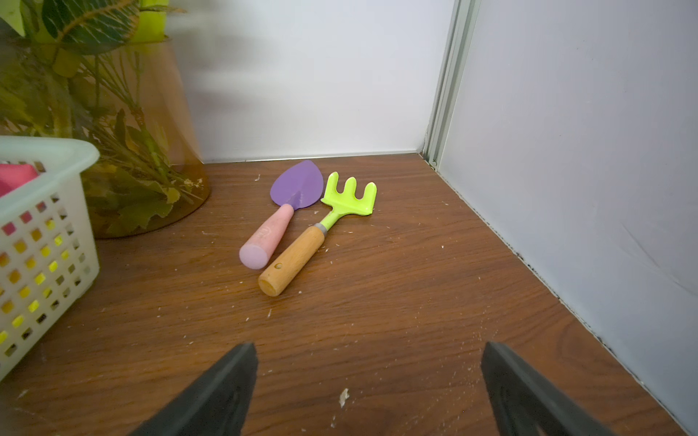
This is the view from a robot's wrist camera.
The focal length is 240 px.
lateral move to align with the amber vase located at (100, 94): 24.7 centimetres left
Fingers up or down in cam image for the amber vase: up
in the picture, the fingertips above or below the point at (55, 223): below
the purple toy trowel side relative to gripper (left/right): left
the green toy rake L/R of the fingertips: left
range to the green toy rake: 22.6 centimetres
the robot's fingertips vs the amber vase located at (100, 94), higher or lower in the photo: lower
